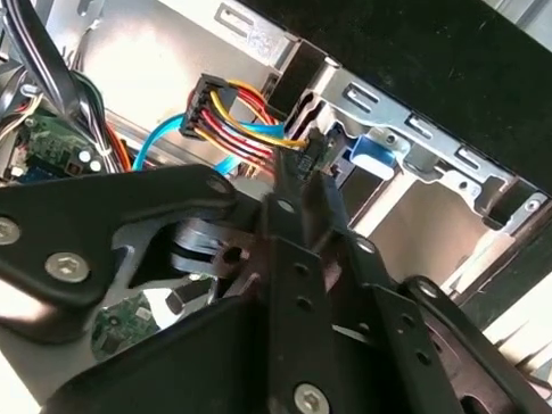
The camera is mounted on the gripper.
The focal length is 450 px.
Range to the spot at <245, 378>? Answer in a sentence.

The spot at <245, 378> has a depth from the camera of 7.1 centimetres.

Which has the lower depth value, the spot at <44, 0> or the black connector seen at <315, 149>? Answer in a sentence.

When the spot at <44, 0> and the black connector seen at <315, 149> are compared by distance to the camera, the closer is the black connector seen at <315, 149>.

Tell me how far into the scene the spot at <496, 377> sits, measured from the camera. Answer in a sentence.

In camera coordinates, the spot at <496, 377> has a depth of 9.7 centimetres.

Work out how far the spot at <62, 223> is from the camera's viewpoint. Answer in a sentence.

The distance between the lens and the spot at <62, 223> is 7.7 centimetres.

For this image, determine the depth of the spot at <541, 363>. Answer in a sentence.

From the lens, the spot at <541, 363> is about 45.1 centimetres away.

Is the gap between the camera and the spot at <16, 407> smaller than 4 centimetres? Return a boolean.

false

